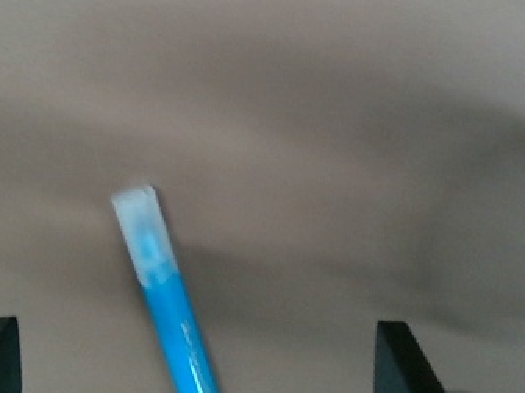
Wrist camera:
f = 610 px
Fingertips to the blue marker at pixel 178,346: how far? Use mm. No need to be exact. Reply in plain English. Straight-line range from the fingertips to the blue marker at pixel 178,346: 80 millimetres.
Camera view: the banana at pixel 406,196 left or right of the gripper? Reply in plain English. I don't see any banana in this image.
